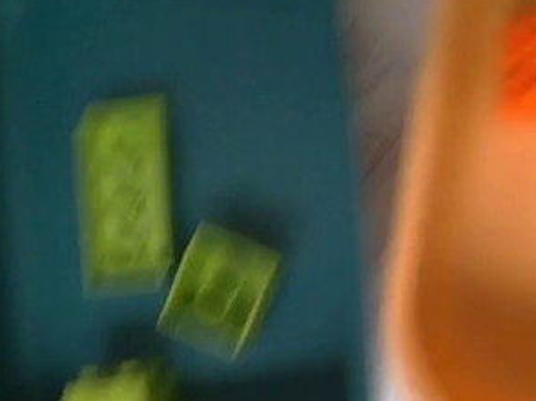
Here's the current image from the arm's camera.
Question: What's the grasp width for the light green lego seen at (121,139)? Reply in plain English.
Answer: A grasp on the light green lego seen at (121,139) requires a jaw opening of about 35 mm.

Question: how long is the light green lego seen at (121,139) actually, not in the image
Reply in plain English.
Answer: The true length of the light green lego seen at (121,139), not its pixel size, is 75 mm.

